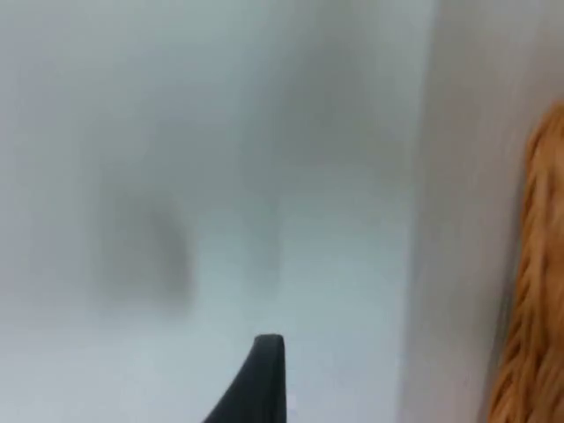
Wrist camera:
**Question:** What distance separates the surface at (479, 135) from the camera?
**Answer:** About 0.189 metres.

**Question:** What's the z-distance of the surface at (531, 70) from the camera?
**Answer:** About 0.191 metres.

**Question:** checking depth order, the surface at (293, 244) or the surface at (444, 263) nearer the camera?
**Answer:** The surface at (293, 244).

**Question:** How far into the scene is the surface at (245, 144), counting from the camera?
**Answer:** About 0.151 metres.

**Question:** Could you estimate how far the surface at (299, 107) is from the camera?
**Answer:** About 0.155 metres.

